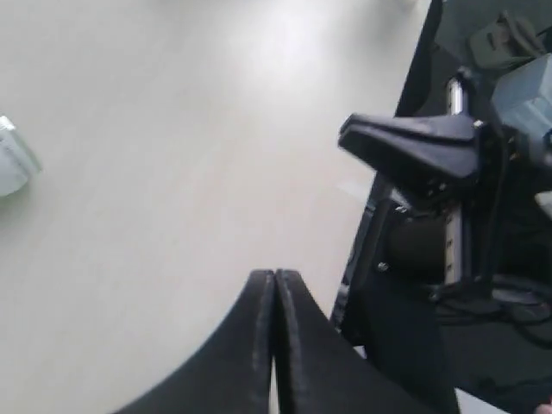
- camera distance: the point at [40, 399] less than the point at [57, 70]?
Options: Yes | No
- Yes
- How distant is the point at [40, 399] from the point at [118, 88]?
Options: 27cm | 52cm
- 27cm
- Less than 67cm from the camera: is that where the point at [195, 18] is?
Options: No | Yes
- Yes
- What distance is the point at [118, 88] from the camera at?
Options: 40cm | 24cm | 15cm | 66cm
- 40cm
- Estimate how far from the lens the point at [351, 210] is.
Options: 21cm | 31cm | 47cm
- 47cm
- what is distance of the point at [479, 192] to the camera
Options: 24cm | 43cm
- 24cm
- Please report the distance between the lens and the point at [345, 399].
Options: 3cm | 6cm | 2cm
- 6cm
